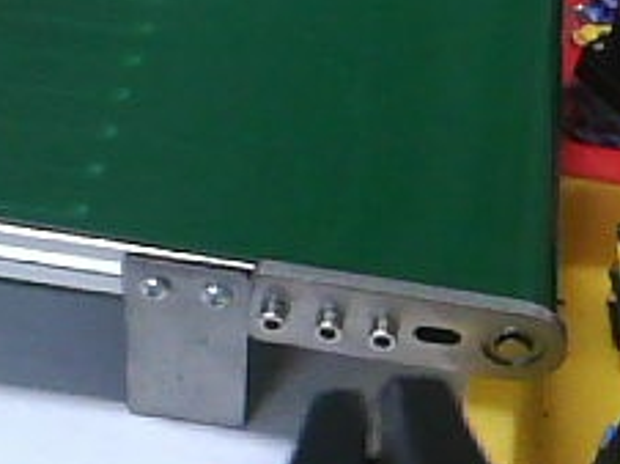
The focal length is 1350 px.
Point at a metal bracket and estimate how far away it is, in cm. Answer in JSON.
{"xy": [182, 306], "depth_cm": 35.0}
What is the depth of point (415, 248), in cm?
34.9
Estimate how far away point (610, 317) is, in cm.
42.2
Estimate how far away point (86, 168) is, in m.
0.358
